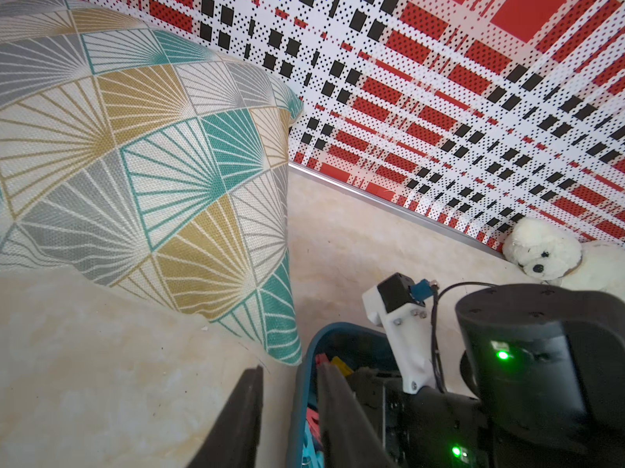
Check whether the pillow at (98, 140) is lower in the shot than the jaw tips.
no
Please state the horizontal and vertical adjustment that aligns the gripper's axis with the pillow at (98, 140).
13.5cm to the left; 5.7cm up
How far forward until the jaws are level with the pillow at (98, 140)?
13.3cm
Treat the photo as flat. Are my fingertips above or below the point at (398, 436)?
above
